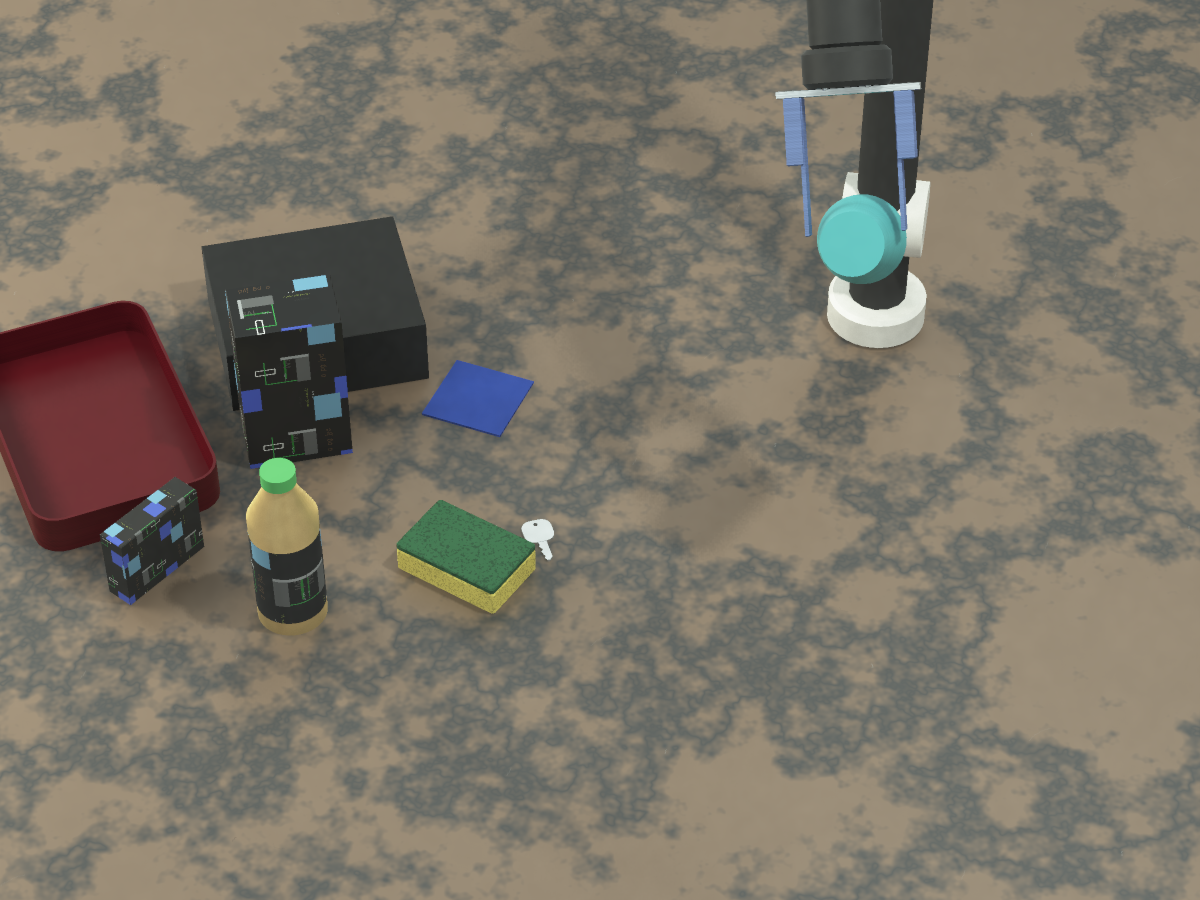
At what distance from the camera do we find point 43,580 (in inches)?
101.21

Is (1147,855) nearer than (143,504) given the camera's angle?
Yes

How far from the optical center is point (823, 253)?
90.45 inches

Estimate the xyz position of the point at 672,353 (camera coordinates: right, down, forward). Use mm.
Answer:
(69, -92, 2782)

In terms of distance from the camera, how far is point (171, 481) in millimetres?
2555

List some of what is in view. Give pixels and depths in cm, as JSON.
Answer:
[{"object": "cup", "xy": [861, 239], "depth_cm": 229.1}, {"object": "box", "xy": [290, 370], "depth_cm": 259.7}]

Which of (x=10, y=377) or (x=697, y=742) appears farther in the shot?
(x=10, y=377)

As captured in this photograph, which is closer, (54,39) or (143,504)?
(143,504)

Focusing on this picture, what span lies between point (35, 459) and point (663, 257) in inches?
25.50

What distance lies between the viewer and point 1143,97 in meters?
3.066

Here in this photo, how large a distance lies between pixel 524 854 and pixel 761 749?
0.224 meters

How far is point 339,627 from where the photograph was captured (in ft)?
8.301

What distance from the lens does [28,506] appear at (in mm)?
2581

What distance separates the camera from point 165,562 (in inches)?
100.84

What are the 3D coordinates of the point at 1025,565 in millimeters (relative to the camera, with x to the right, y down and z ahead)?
(377, 102, 2581)

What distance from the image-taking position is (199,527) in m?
2.579

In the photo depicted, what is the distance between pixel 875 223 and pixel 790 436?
44.6 cm

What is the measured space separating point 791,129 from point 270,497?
20.88 inches
